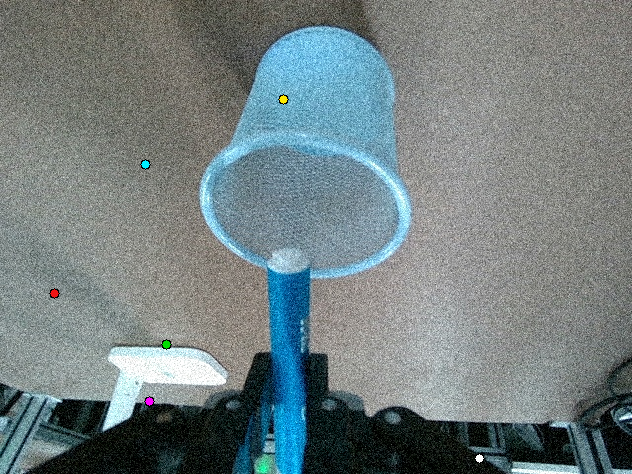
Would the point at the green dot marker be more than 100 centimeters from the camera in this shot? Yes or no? No.
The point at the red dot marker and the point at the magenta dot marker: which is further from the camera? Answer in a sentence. I think the point at the magenta dot marker.
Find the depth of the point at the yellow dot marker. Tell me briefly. 14.8 centimeters, roughly.
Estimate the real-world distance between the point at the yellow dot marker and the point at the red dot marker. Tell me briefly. Roughly 44.6 centimeters.
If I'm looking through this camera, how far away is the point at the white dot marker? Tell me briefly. Close to 9.4 centimeters.
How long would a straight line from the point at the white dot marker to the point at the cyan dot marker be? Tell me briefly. Estimated: 26.8 centimeters.
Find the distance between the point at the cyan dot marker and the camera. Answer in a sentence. That's 27.5 centimeters.
